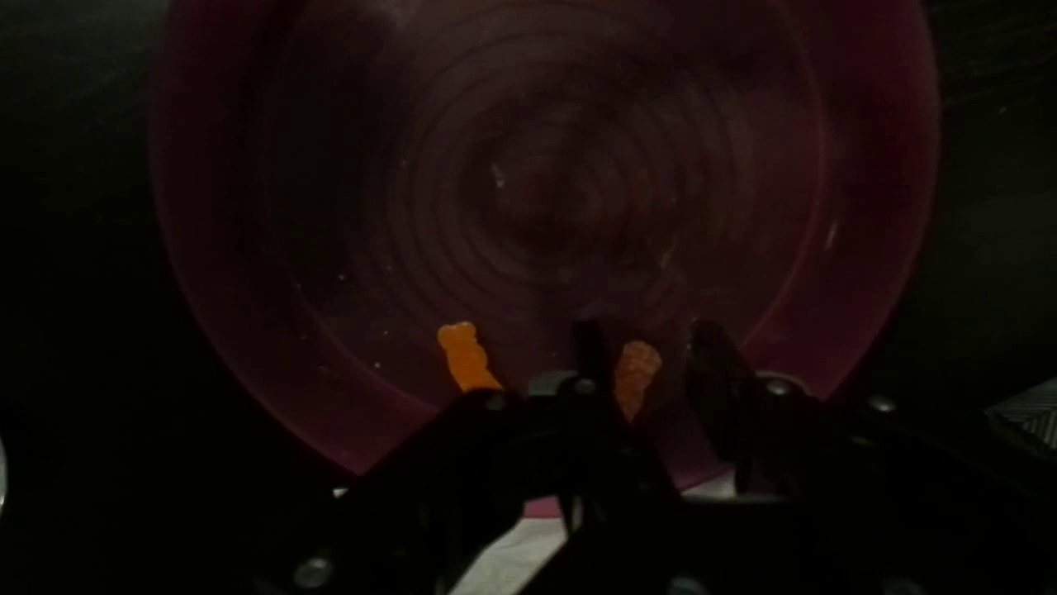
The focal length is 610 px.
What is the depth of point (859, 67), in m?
0.152
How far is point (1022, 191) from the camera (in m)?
0.169
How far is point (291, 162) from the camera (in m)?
0.158
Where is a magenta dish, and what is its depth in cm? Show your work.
Pixel: (883, 173)
Edge pixels: (165, 243), (921, 243)
Size in the image = 921 − 165 = 756 px
Physical size ≈ 20.2 cm
Distance = focal length × physical size / size in the image = 610 × 20.2 / 756 = 16.3 cm
